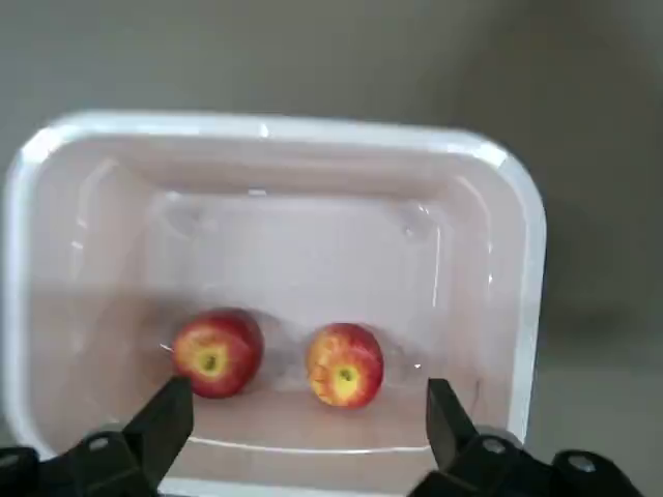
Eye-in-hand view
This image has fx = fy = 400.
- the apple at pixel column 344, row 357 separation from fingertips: 17.3cm.
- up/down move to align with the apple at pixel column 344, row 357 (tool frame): Down: 5.4cm.
